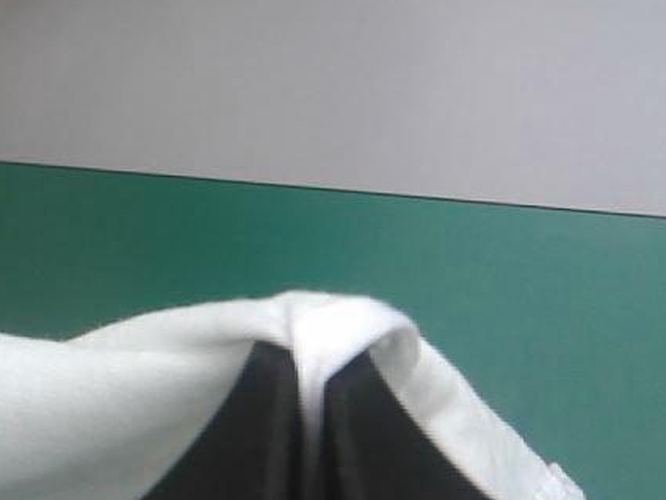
Prompt: What is the distance between the camera and the point at <580, 38>? (in m) Digits only.
Response: 1.62

Prompt: Identify whichever of the point at <126, 21> and the point at <342, 155> lies farther from the camera.
Response: point at <126, 21>

Prompt: Which object lies further away from the lens, the point at <307, 2> or the point at <532, 237>?
Response: point at <307, 2>

